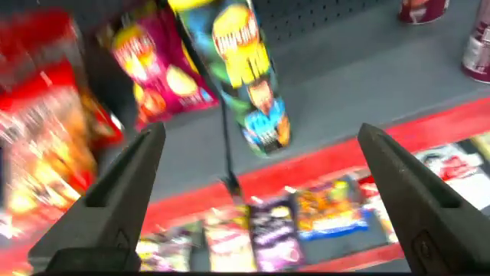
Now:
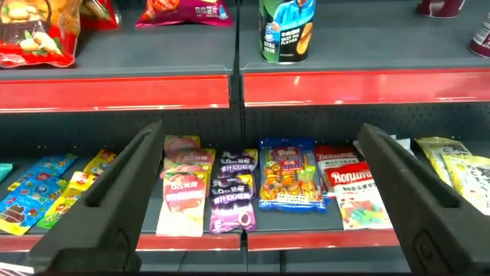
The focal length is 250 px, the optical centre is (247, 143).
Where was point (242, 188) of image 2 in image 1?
[280, 222]
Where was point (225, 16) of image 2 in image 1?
[209, 97]
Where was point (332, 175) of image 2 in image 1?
[362, 186]
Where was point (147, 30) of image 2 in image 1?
hidden
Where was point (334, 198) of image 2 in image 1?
[372, 211]
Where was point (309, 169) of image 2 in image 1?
[340, 185]
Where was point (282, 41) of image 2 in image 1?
[263, 142]
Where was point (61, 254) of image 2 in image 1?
on the gripper
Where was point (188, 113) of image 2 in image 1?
hidden
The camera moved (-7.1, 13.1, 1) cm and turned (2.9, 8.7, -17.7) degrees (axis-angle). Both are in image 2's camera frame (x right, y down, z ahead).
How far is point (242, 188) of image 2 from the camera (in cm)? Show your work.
Match in image 1: (280, 222)
Lens distortion: small
Without the rotation = (280, 222) rotated by (-2.9, -8.7, 17.7) degrees = (215, 236)
Disparity in y = 236 - 188 = 48 px
Pixels from centre = 236 - 143 = 93 px
Depth = (focal length · move down - pixels from centre · move ahead) / disparity = (250 · 13.1 - 93 · 1) / 48 = (3275 - 93) / 48 = 3182 / 48 = 66.3 cm
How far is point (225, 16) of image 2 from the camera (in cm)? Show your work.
Match in image 1: (209, 97)
Lens distortion: small
Without the rotation = (209, 97) rotated by (-2.9, -8.7, 17.7) degrees = (185, 93)
Disparity in y = 93 - 16 = 77 px
Pixels from centre = 93 - 143 = -50 px
Depth = (focal length · move down - pixels from centre · move ahead) / disparity = (250 · 13.1 - (-50) · 1) / 77 = (3275 - (-50)) / 77 = 3325 / 77 = 43.2 cm
